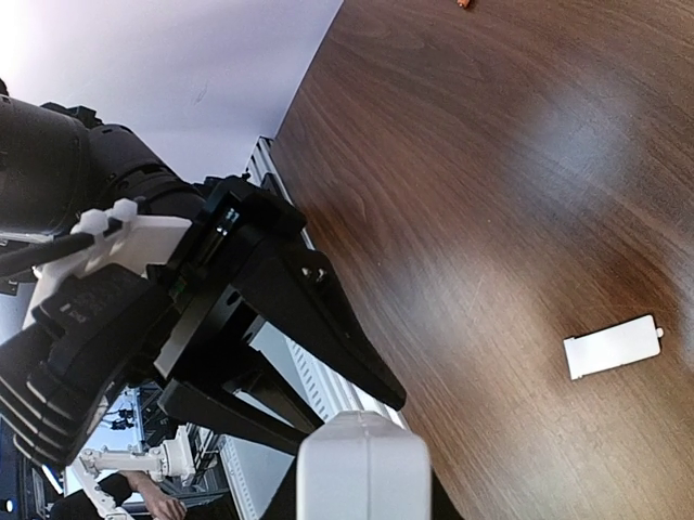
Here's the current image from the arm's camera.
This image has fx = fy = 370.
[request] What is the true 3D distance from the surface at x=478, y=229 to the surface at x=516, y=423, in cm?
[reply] 14.9 centimetres.
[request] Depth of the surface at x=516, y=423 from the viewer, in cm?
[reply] 22.6 centimetres.
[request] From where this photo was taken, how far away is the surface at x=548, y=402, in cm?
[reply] 21.0 centimetres.
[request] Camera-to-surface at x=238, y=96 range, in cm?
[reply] 58.3 centimetres.
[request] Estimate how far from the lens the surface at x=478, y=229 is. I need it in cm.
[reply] 27.4 centimetres.
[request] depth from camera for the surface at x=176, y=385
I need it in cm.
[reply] 12.6 centimetres.
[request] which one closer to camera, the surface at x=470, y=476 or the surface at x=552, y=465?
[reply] The surface at x=552, y=465.
